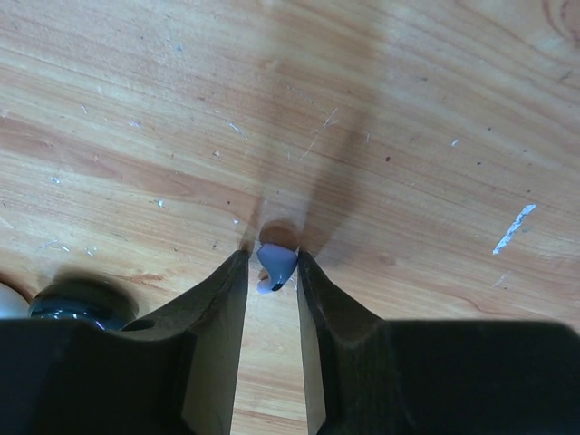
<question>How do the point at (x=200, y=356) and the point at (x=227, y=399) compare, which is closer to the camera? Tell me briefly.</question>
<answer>The point at (x=200, y=356) is closer.</answer>
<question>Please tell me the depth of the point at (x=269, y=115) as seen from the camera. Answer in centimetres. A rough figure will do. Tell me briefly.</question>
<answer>About 11 cm from the camera.</answer>
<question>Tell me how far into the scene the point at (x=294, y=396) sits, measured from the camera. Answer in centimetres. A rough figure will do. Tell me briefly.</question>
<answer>Around 24 cm.</answer>
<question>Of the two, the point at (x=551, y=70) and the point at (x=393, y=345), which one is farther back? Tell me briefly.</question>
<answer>Probably the point at (x=551, y=70).</answer>
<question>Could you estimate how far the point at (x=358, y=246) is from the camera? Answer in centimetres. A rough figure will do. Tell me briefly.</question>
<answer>The point at (x=358, y=246) sits about 14 cm away.</answer>
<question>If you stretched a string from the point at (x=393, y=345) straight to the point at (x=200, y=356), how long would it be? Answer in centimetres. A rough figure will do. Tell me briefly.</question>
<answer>Straight line: 5 cm.</answer>
